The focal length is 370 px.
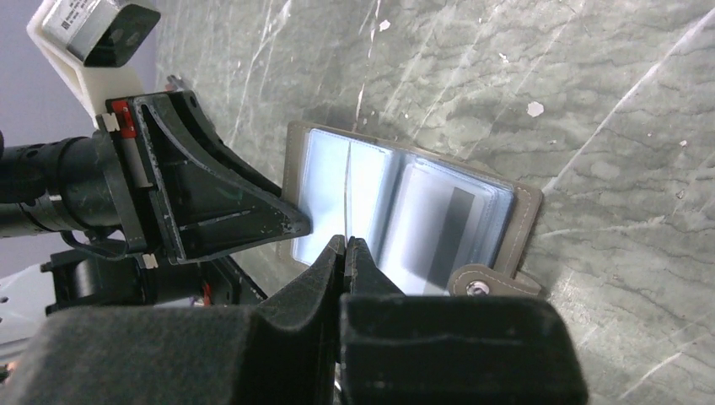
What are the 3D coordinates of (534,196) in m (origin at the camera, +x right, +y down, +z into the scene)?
(0.078, -0.002, 0.167)

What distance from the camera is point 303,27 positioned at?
0.290 metres

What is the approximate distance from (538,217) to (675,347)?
6.8 centimetres

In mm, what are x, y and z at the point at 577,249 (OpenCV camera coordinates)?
(92, 21, 157)

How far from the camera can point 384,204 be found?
22.1cm

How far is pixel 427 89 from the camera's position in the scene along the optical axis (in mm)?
208

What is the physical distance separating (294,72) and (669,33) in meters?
0.246

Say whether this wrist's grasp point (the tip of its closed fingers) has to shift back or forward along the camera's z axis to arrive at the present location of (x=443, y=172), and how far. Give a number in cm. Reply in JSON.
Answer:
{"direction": "forward", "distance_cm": 4.3}

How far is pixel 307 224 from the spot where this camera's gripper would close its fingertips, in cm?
10.5

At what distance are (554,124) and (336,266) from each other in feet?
0.384

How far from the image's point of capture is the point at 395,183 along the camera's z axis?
0.706 feet

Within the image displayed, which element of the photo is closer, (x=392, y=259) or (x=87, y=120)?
(x=392, y=259)

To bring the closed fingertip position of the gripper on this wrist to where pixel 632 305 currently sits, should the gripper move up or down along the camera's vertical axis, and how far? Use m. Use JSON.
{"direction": "down", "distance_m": 0.023}

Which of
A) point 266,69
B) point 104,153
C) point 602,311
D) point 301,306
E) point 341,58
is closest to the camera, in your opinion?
point 301,306

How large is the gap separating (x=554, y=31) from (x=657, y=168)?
0.231ft

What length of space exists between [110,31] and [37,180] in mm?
97

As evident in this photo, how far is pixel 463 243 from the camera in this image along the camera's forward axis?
0.187 m

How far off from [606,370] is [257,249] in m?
0.307

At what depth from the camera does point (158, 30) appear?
0.571 m

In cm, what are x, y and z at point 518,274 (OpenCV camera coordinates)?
(7.3, 3.5, 17.4)

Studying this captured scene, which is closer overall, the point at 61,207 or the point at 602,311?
the point at 602,311

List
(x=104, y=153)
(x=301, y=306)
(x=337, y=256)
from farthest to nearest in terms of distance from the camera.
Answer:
1. (x=104, y=153)
2. (x=337, y=256)
3. (x=301, y=306)

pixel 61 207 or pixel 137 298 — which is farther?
pixel 137 298

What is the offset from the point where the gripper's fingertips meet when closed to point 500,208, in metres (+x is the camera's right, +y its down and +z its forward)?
(0.070, -0.015, 0.023)

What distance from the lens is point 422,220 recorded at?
0.204m

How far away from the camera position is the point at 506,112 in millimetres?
176

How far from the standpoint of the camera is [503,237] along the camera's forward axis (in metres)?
0.173
